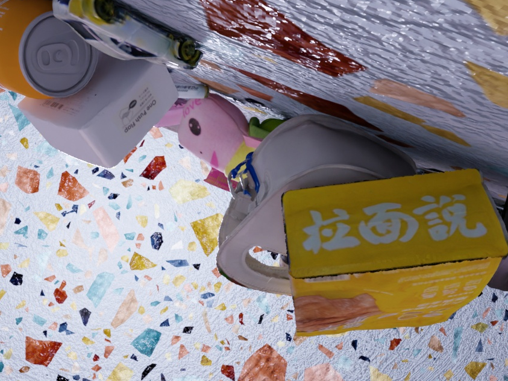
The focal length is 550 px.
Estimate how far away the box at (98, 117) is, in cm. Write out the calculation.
Edge pixels: (55, 148), (147, 61)
True size ≈ 11.5 cm
Apparent size = √((147 − 55)² + (148 − 61)²) = 127 px
Distance = focal length × true size ÷ apparent size = 550 × 11.5 ÷ 127 = 49.8 cm
